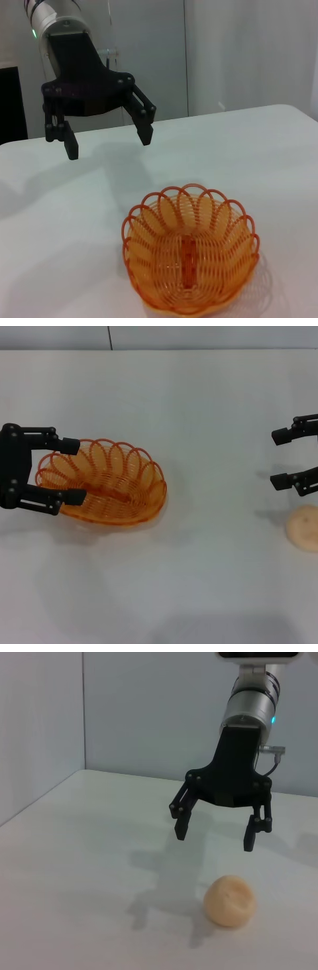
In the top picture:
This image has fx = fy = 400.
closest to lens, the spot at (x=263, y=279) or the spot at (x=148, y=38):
spot at (x=263, y=279)
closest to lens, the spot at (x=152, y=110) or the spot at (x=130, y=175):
spot at (x=152, y=110)
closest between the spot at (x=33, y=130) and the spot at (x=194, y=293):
spot at (x=194, y=293)
